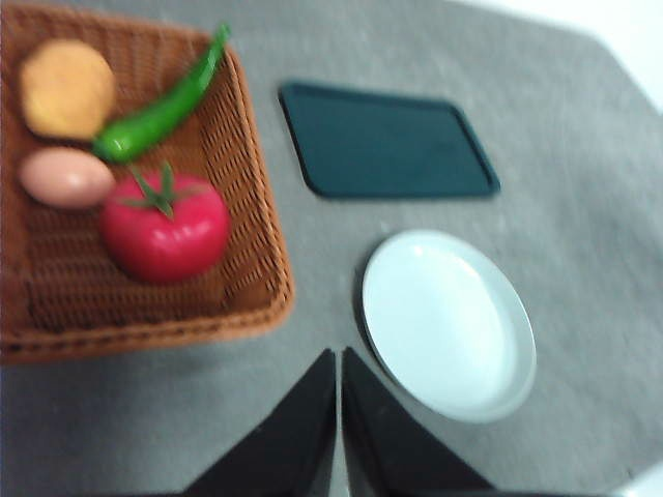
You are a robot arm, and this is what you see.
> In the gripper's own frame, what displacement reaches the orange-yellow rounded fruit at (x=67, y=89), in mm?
left by 194 mm, up by 60 mm, forward by 250 mm
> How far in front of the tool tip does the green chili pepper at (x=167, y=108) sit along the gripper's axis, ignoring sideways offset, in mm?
305 mm
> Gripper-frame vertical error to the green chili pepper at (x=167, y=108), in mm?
up by 43 mm
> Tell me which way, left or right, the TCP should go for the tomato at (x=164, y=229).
left
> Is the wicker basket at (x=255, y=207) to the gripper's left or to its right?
left
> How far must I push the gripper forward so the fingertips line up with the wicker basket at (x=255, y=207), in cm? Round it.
24 cm
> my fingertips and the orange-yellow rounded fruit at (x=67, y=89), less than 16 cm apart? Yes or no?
no
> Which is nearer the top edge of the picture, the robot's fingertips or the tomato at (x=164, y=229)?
the tomato at (x=164, y=229)
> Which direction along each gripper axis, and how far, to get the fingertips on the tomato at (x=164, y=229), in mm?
left by 111 mm, down by 22 mm, forward by 178 mm
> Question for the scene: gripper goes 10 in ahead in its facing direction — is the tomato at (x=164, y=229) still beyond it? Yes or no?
no
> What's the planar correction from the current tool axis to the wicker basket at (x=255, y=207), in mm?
left by 65 mm, down by 25 mm
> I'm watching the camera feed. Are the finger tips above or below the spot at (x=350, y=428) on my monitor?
above
